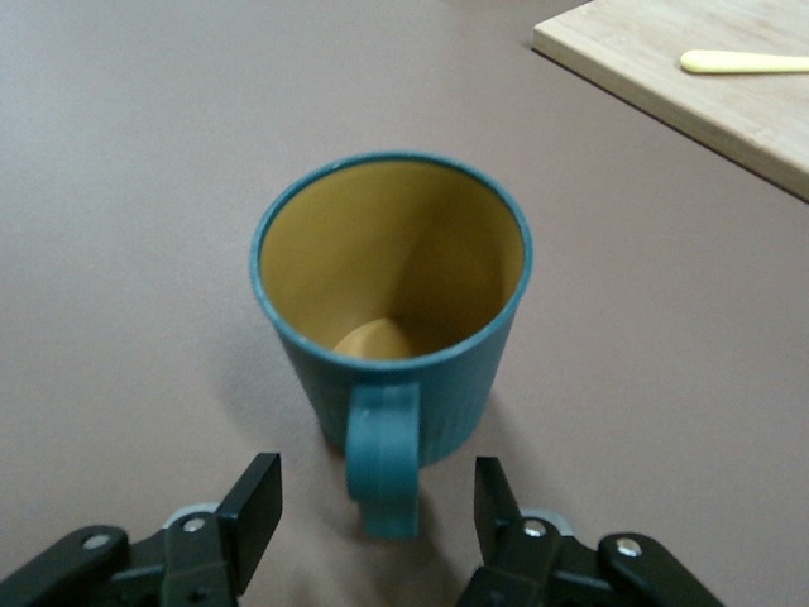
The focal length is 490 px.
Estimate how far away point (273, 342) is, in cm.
23.5
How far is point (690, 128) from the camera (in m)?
0.319
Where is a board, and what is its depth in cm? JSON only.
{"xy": [721, 108], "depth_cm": 31.6}
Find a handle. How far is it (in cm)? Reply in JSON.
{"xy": [382, 462], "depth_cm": 11.2}
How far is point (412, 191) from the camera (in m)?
0.171
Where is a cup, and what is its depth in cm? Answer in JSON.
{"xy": [393, 291], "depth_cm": 22.1}
